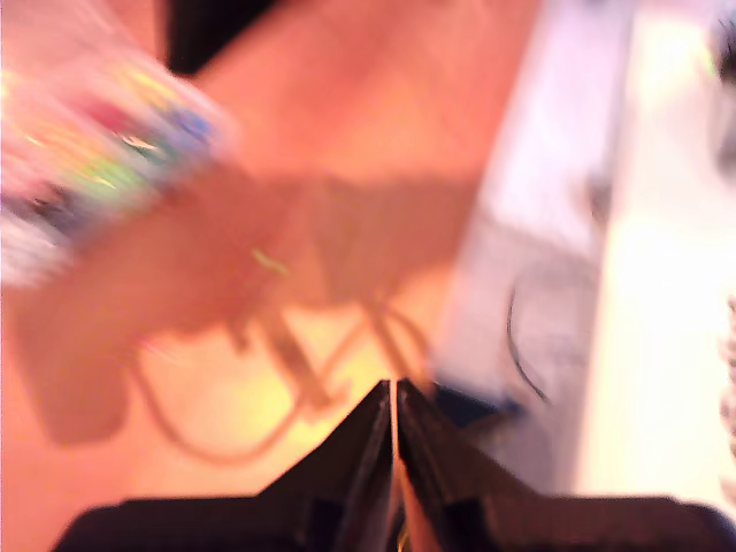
- farther object (the spot at pixel <206, 300> | the spot at pixel <188, 105>): the spot at pixel <188, 105>
- the spot at pixel <193, 444> distance from lens: 19.1 centimeters
- the spot at pixel <305, 386> z distance from camera: 20.7 centimeters
- the spot at pixel <193, 444>–the spot at pixel <289, 345> distance: 5.1 centimeters
- the spot at pixel <476, 76> distance from viewpoint: 30.4 centimeters
